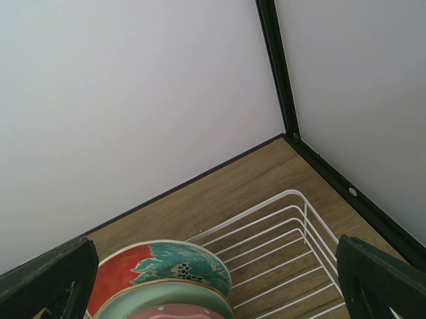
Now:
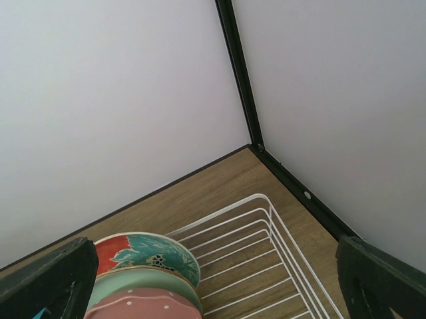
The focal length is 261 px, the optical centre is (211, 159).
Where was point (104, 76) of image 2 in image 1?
[126, 63]
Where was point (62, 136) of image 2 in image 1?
[85, 128]
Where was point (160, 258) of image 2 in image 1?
[186, 266]
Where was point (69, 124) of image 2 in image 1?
[91, 115]
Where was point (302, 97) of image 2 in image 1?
[354, 78]
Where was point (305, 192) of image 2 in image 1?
[350, 188]
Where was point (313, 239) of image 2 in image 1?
hidden
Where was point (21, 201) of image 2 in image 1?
[48, 194]
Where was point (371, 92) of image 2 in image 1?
out of view
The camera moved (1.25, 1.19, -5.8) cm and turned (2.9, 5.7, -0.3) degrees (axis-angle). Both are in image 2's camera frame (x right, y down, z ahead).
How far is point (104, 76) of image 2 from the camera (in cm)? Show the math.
Same point in image 1: (126, 63)
Lens distortion: small
Corrected for the turn = (126, 63) rotated by (-2.9, -5.7, 0.3) degrees = (99, 74)
Disparity in x = 99 − 104 = -5 px, too small to triangulate
Depth by eye ≈ 59.9 cm
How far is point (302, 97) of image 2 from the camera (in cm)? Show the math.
Same point in image 1: (354, 78)
Lens distortion: small
Corrected for the turn = (354, 78) rotated by (-2.9, -5.7, 0.3) degrees = (321, 96)
Disparity in x = 321 − 302 = 19 px
Pixels from centre = 321 − 211 = 110 px
Depth = (focal length × move right − pixels from centre × move ahead) ÷ disparity = (261 × 1.25 − 110 × (-5.8)) ÷ 19 = (326.25 − (-638)) ÷ 19 = 964.25 ÷ 19 = 50.8 cm
